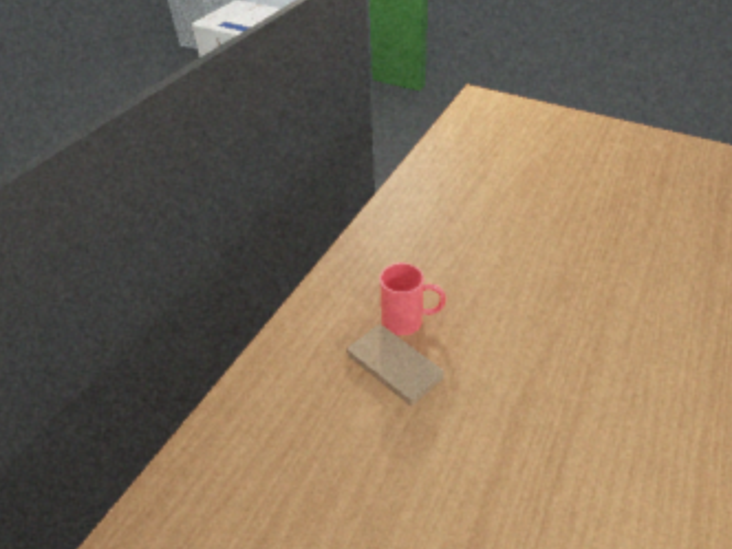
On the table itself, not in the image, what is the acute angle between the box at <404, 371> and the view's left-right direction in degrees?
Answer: 46°
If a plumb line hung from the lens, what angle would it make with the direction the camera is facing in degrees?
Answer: 46°
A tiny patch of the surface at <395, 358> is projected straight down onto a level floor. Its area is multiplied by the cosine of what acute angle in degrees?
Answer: 0°
